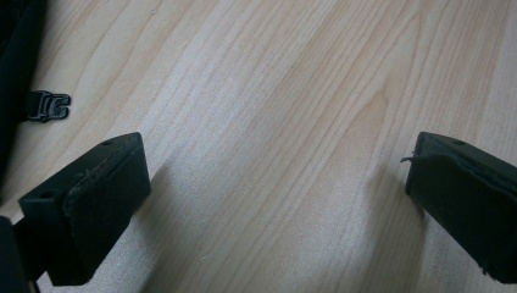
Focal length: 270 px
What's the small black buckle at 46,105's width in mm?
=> 16 mm
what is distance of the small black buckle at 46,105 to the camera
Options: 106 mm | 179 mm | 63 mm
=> 106 mm
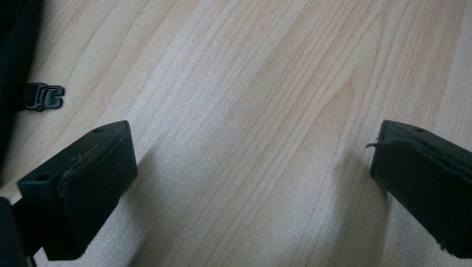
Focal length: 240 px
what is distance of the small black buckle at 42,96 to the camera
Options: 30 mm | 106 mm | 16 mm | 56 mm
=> 106 mm
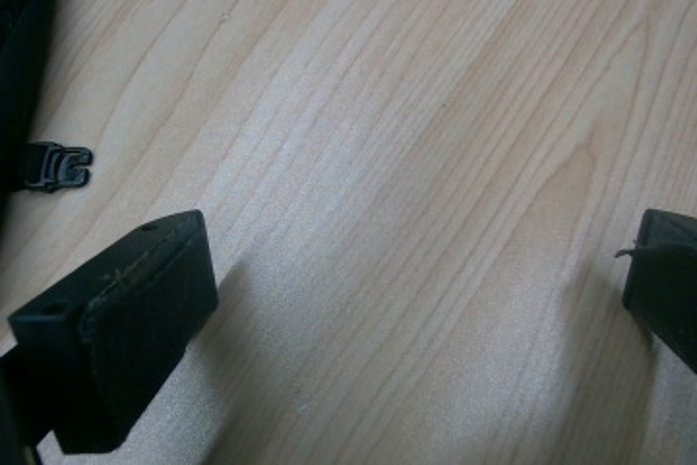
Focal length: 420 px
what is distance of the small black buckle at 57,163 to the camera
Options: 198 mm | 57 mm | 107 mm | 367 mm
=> 107 mm
